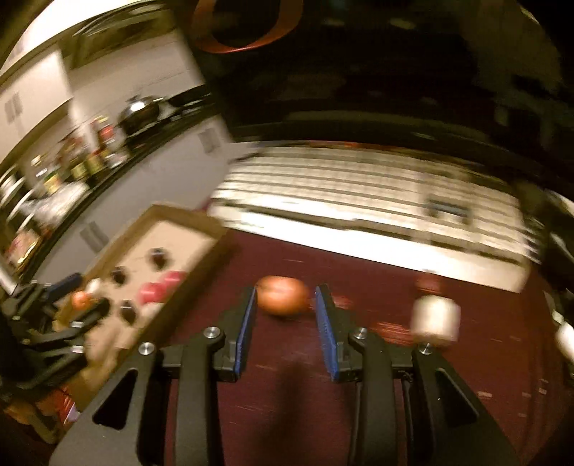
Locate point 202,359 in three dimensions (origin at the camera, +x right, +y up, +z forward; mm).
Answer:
(-27, -40, 61)

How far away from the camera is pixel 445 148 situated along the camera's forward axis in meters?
0.215

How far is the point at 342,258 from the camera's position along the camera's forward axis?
0.696 feet

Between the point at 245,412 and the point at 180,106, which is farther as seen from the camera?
the point at 180,106

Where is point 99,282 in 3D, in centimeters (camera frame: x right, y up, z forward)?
(-27.7, -6.9, 24.0)

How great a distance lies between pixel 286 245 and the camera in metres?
0.242

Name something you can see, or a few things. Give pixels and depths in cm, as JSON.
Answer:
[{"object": "box", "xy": [187, 215], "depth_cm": 28.5}, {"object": "orange fruit", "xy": [283, 296], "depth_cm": 17.1}]

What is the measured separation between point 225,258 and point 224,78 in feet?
0.925

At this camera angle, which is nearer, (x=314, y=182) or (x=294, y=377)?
(x=294, y=377)

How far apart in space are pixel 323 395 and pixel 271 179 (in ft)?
0.840

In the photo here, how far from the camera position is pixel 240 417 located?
0.408 feet

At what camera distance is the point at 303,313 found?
0.180m

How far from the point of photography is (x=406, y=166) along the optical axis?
0.231m

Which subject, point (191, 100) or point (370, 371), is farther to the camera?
point (191, 100)

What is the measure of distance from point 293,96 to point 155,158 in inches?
31.88

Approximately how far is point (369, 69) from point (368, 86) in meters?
0.024

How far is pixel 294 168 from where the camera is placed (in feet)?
0.943

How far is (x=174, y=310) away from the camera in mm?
197
